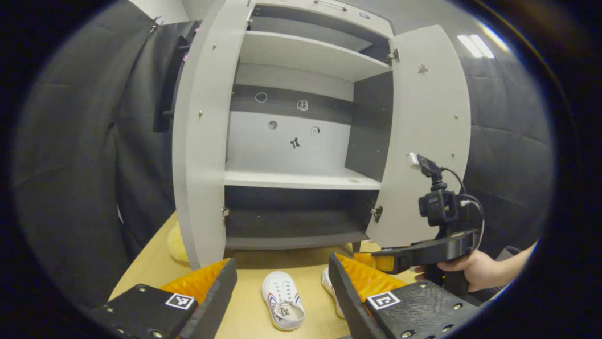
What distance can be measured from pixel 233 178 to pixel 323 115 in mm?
499

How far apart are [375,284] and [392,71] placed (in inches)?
28.21

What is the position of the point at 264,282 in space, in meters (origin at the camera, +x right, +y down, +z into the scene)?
(-0.092, 0.360, 0.409)

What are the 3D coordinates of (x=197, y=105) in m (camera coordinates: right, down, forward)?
(-0.104, -0.076, 0.155)

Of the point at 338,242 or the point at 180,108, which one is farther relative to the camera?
the point at 338,242

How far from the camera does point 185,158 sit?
0.470 feet

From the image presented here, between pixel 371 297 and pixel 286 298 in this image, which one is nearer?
pixel 371 297

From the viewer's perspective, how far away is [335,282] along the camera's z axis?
0.112m

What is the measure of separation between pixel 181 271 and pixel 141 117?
64.2 cm

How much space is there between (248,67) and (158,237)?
84.0cm

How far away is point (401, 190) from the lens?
1.602 feet

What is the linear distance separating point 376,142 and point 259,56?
556 mm

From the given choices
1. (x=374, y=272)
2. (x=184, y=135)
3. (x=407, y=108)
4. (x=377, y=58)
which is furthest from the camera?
(x=377, y=58)

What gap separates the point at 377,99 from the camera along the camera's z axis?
611 mm

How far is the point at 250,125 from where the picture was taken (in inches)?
25.21

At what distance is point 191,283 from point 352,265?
0.120 meters

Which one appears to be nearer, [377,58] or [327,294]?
[327,294]

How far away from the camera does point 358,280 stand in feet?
0.326

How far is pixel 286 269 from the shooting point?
20.28 inches

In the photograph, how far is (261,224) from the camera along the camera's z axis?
57.3 cm

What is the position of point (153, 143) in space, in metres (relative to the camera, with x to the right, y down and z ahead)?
(-0.539, -0.113, 0.502)

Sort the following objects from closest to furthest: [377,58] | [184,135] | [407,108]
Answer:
[184,135]
[407,108]
[377,58]

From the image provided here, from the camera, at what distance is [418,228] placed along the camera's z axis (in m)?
0.397
